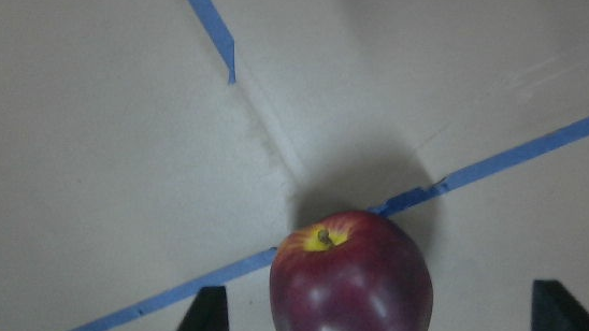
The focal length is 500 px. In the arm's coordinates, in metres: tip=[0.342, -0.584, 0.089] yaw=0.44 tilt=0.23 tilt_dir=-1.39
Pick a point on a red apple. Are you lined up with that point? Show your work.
Red apple: at (350, 279)
Spot straight below the gripper: (376, 171)
Offset right in the picture ≈ -0.011 m
Offset up in the picture ≈ -0.025 m
Picture right, in the arm's axes = (cos(yaw), sin(yaw)) = (cos(0.44), sin(0.44)) = (0.905, 0.426)
Picture up, in the arm's axes = (-sin(yaw), cos(yaw)) = (-0.426, 0.905)
Move = offset right · picture right + offset up · picture up = -0.011 · (0.905, 0.426) + (-0.025) · (-0.426, 0.905) = (0.001, -0.027) m
Goal = tip + move = (0.342, -0.584) + (0.001, -0.027) = (0.343, -0.611) m
Length of the move = √(0.001² + (-0.027)²) = 0.027 m
Lined up (within 0.02 m)? 0.027 ≥ 0.02, so no
